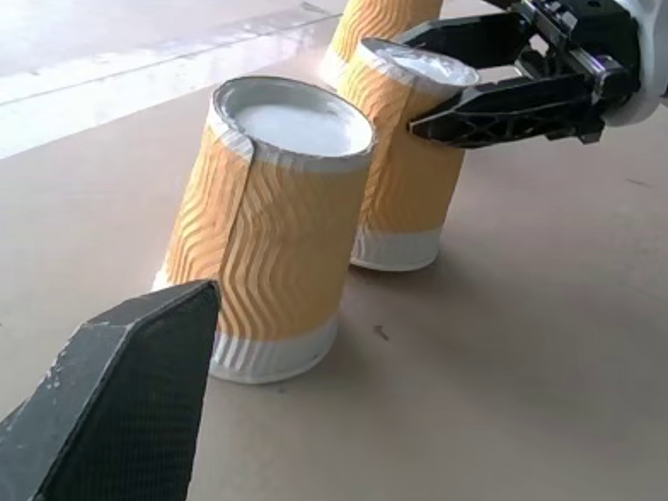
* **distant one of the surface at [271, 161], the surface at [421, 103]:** The surface at [421, 103]
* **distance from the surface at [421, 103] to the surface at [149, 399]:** 208 millimetres
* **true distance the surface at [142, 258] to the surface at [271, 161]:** 90 millimetres
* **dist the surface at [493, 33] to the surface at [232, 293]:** 189 millimetres
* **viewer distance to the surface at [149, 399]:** 77 millimetres
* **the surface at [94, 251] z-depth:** 262 millimetres
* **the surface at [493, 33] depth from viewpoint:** 320 millimetres
